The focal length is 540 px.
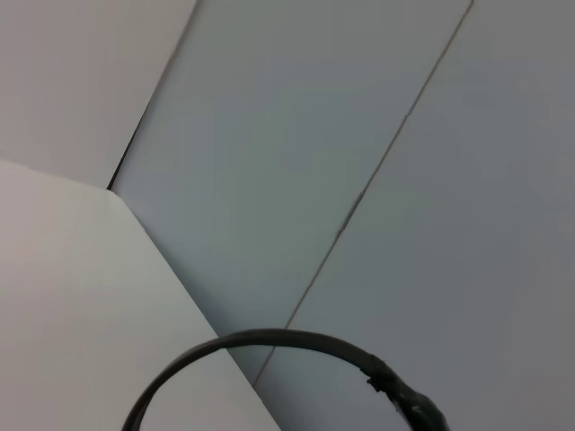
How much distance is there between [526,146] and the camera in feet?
1.240

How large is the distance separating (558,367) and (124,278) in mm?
402

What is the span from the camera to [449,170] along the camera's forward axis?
0.418m

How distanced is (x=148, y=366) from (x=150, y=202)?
1.021 feet

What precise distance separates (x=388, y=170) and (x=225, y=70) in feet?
0.936

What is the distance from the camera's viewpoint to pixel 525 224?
36.8cm

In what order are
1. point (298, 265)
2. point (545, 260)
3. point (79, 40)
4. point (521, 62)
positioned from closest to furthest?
point (545, 260) → point (521, 62) → point (298, 265) → point (79, 40)

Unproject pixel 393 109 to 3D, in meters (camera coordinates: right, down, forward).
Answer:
(0.086, -0.092, 0.467)

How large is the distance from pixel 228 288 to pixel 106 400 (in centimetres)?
20.6

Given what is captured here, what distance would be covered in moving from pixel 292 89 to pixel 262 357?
0.271 metres

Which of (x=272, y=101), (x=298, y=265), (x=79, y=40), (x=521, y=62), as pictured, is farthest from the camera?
(x=79, y=40)

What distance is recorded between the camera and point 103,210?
2.276 feet

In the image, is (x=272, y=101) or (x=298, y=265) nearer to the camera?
(x=298, y=265)

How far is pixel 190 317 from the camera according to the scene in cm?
55.3

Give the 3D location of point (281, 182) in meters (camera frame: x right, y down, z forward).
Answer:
(-0.012, -0.034, 0.547)

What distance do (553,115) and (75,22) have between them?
0.539m

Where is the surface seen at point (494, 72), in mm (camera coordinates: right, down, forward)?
(149, -107, 407)

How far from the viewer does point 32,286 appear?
1.509ft

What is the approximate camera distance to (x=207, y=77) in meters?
0.674

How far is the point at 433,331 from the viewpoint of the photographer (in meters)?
0.399

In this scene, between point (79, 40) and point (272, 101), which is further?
point (79, 40)

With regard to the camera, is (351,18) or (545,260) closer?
(545,260)

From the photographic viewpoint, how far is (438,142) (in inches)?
16.92
